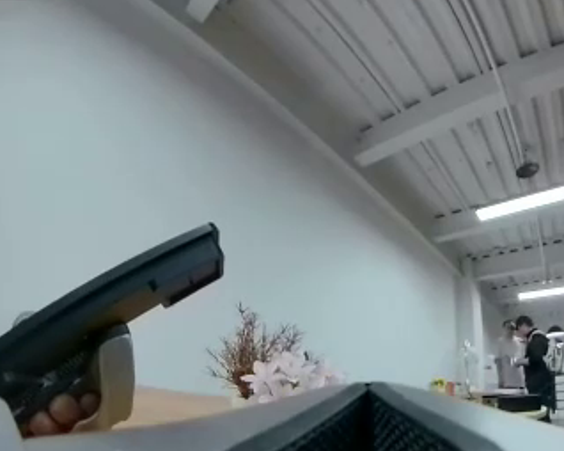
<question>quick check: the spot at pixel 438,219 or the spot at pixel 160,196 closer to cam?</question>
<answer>spot at pixel 160,196</answer>
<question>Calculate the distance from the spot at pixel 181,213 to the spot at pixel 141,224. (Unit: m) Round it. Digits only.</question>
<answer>0.2</answer>
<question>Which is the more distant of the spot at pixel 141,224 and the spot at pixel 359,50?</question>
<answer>spot at pixel 359,50</answer>
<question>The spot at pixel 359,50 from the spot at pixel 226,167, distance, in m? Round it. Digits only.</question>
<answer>1.3</answer>
